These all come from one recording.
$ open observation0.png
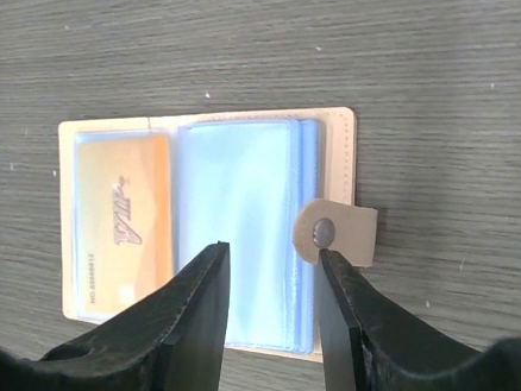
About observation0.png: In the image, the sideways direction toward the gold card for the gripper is left.
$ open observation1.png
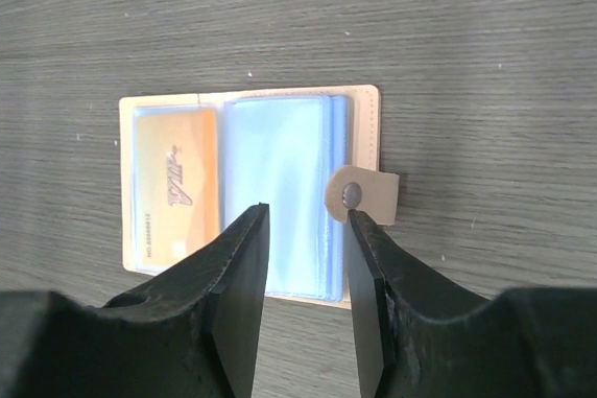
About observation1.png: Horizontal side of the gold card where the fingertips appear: right
